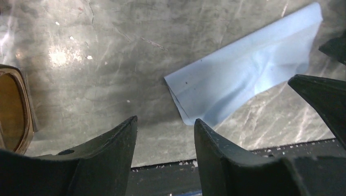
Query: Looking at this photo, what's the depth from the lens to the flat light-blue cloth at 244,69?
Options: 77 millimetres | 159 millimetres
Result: 159 millimetres
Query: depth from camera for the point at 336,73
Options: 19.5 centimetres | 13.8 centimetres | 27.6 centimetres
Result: 19.5 centimetres
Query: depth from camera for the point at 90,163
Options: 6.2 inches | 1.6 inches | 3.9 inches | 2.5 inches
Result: 2.5 inches
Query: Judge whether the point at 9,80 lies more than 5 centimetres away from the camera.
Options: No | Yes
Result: Yes
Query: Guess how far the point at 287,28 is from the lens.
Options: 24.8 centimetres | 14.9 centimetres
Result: 14.9 centimetres
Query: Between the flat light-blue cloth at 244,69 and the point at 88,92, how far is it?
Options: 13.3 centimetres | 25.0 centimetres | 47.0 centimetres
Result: 13.3 centimetres
